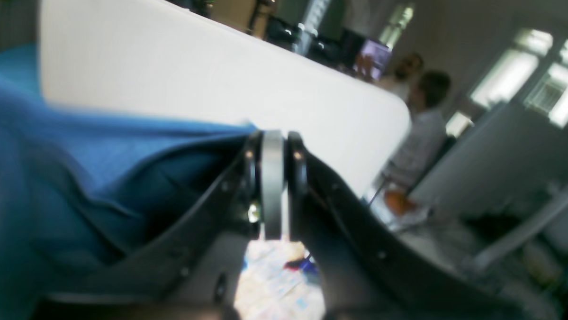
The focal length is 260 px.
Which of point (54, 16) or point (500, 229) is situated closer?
point (54, 16)

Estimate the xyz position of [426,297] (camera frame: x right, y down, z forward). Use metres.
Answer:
(0.026, 0.025, 0.048)

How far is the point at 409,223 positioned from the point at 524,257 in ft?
1.826

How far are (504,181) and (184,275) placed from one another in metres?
1.097

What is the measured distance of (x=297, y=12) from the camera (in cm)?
281.1

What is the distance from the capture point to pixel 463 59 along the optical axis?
3224mm

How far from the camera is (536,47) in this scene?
112.56 inches

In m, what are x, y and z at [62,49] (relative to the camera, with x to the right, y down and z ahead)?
(-0.490, -0.245, 0.560)

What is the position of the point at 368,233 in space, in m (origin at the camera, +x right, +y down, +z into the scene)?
(0.021, 0.018, 0.064)

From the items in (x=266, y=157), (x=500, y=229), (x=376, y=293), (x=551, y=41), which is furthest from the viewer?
(x=551, y=41)

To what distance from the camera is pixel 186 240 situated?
0.061 meters

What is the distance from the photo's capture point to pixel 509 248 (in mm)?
900

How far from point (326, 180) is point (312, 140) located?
51.1 centimetres

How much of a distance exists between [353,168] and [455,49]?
11.674 ft

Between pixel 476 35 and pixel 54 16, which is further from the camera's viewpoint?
pixel 476 35

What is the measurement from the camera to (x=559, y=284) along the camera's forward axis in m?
1.036

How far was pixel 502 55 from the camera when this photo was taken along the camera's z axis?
9.983ft

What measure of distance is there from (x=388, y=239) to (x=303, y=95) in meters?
0.510

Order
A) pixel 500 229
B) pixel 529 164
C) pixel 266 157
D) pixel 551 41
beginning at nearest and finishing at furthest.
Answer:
pixel 266 157
pixel 529 164
pixel 500 229
pixel 551 41

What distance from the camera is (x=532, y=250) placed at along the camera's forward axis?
3.915 feet

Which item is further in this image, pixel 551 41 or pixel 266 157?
pixel 551 41

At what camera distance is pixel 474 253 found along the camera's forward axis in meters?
1.033

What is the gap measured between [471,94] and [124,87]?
3856 millimetres
